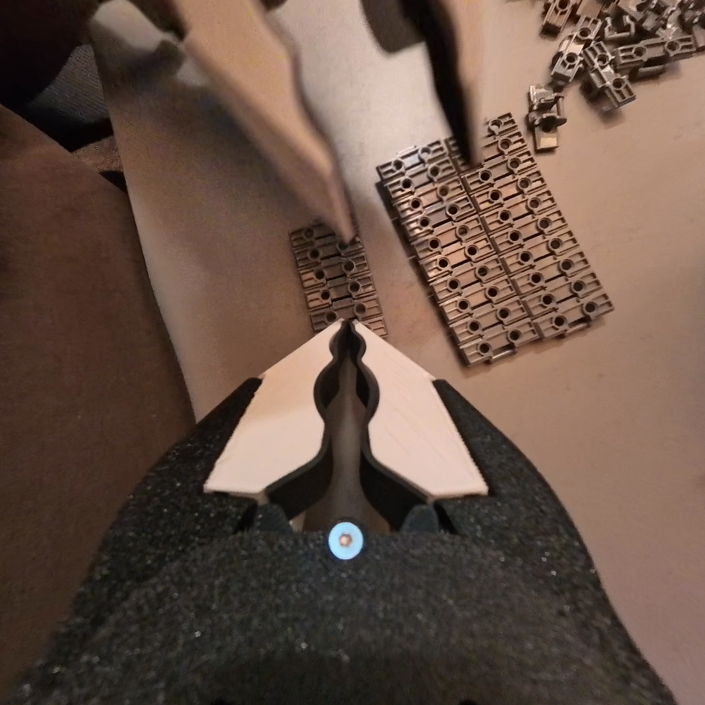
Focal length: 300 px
Work out how far point x=14, y=410 is from the camera's viewpoint.
about 12.5 cm
Point x=206, y=494 vs point x=650, y=563, which is nearer the lens?
point x=206, y=494
Looking at this photo, what's the depth of point x=527, y=163?
about 15.7 cm
Between point x=385, y=588 and point x=304, y=506, how far is it?
about 3.1 cm
Distance of point x=406, y=109 from the lens?
about 17.2 cm
Report the depth value at point x=304, y=506.
about 7.2 cm
what depth is point x=385, y=588 at
about 4.6 cm
Please compute the straight-line distance between point x=206, y=494 and point x=14, y=410.
about 12.8 cm
